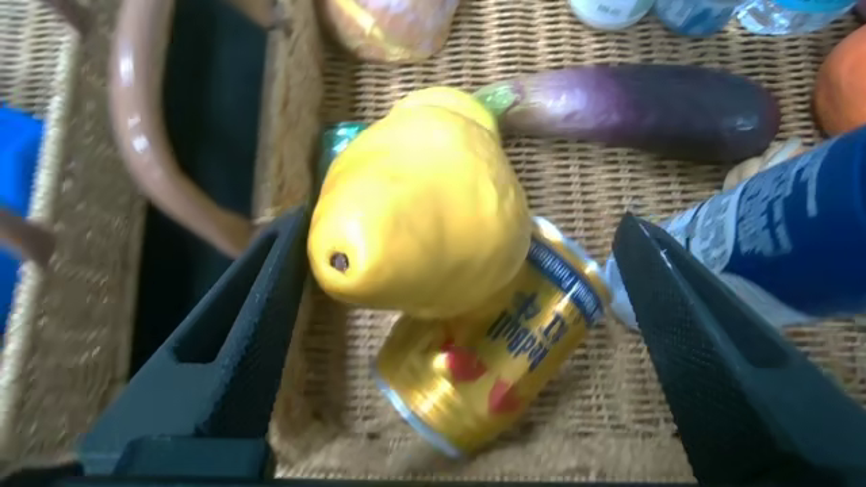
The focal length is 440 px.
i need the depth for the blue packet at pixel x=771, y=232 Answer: about 0.118 meters
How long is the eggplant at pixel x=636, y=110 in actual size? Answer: about 0.142 meters
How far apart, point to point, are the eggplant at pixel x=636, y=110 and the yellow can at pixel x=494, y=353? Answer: about 0.143 meters
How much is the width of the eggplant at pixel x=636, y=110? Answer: about 0.041 meters
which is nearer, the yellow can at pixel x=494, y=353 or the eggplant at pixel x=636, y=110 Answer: the yellow can
